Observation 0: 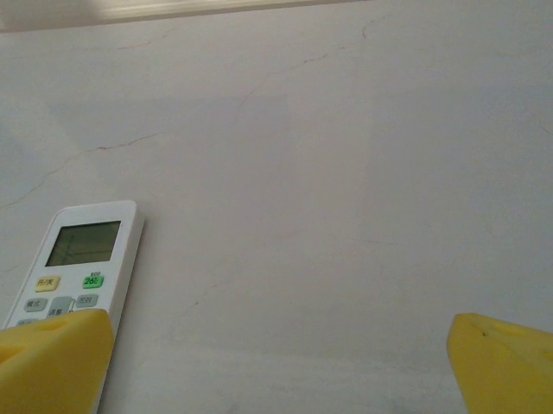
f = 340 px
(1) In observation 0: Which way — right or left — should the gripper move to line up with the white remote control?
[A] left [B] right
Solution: [A] left
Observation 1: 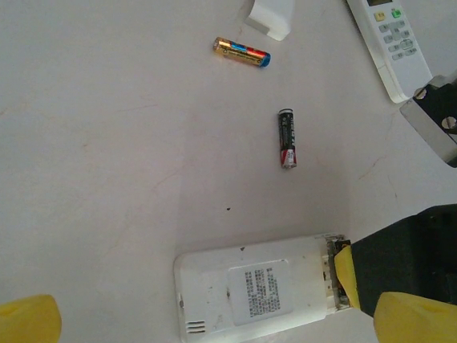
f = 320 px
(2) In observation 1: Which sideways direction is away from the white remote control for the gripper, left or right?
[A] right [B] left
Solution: [B] left
